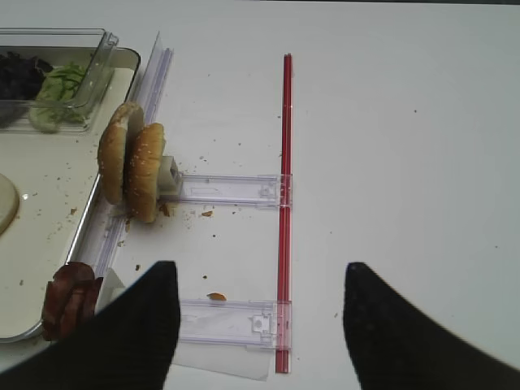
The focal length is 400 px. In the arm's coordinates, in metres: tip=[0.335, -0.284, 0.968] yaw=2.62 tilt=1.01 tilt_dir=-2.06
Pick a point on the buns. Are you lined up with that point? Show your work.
Buns: pixel (131, 172)
Going straight down, the gripper lands: below the image
Gap right in the image ~ -0.117 m
Gap up in the image ~ 0.161 m
Image right, in the arm's axes = (cos(yaw), sin(yaw)) = (cos(2.62), sin(2.62)) = (-0.867, 0.498)
Image up, in the arm's axes = (-sin(yaw), cos(yaw)) = (-0.498, -0.867)
Move = gap right * image right + gap up * image up = -0.117 * (-0.867, 0.498) + 0.161 * (-0.498, -0.867) = (0.021, -0.198) m
Goal = tip + move = (0.335, -0.284) + (0.021, -0.198) = (0.356, -0.482) m
Distance to move = sqrt(0.021**2 + (-0.198)**2) = 0.199 m
Lined up (within 0.02 m)? 0.199 >= 0.02, so no
